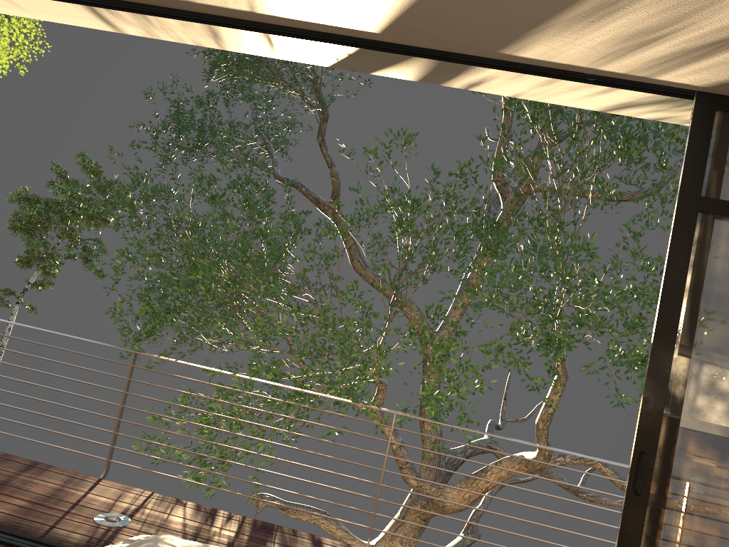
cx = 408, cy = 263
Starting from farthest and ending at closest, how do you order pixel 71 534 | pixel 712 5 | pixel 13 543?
pixel 71 534 → pixel 13 543 → pixel 712 5

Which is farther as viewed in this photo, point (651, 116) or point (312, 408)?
point (312, 408)

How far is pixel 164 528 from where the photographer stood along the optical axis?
10.6 ft

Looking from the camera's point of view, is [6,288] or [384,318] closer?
[384,318]

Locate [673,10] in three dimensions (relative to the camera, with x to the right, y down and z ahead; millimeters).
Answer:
(773, -740, 1836)

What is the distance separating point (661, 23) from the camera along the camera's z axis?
6.40 ft

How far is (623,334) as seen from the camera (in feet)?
19.3

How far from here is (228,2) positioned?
2.64 meters

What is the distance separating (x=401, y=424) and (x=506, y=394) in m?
8.78

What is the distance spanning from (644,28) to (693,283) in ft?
3.45

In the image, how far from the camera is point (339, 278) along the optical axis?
7.85 meters

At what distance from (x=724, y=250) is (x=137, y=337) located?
916cm

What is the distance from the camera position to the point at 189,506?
141 inches

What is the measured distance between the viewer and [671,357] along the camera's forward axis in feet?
8.20

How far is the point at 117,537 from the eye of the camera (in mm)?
3008

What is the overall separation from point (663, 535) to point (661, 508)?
10cm

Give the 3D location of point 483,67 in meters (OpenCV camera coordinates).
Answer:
(0.34, -0.88, 2.80)

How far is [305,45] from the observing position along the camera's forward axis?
3.15m

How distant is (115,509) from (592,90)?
3.23m

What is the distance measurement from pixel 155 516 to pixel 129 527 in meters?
0.21

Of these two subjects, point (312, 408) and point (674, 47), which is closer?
point (674, 47)

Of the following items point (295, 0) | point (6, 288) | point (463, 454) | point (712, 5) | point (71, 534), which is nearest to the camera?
point (712, 5)

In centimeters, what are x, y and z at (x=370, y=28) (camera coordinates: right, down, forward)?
(-16, -98, 262)
